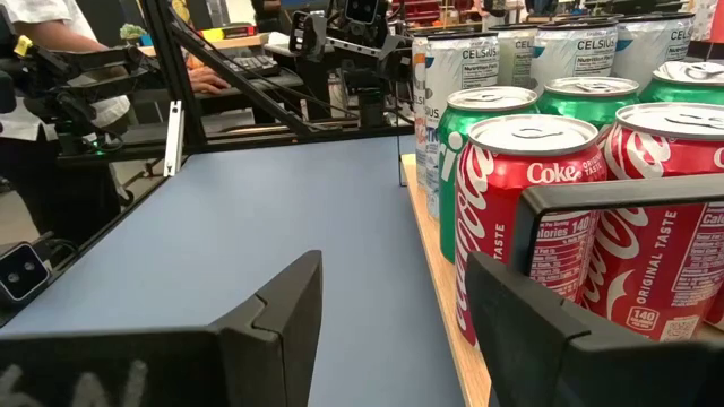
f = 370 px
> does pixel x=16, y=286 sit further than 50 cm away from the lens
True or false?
false
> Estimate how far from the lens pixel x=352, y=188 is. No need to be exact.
53 cm
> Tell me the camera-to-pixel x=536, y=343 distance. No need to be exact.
7 cm
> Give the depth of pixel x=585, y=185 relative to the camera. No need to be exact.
9 cm
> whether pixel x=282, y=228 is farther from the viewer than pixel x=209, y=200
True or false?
false
